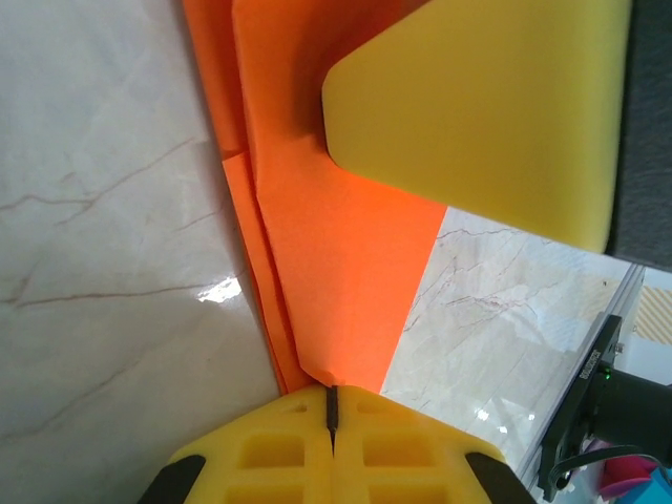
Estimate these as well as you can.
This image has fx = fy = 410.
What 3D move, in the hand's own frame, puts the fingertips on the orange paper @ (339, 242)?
1 mm right, 37 mm up, 10 mm forward
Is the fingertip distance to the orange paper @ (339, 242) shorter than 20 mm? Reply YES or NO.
NO
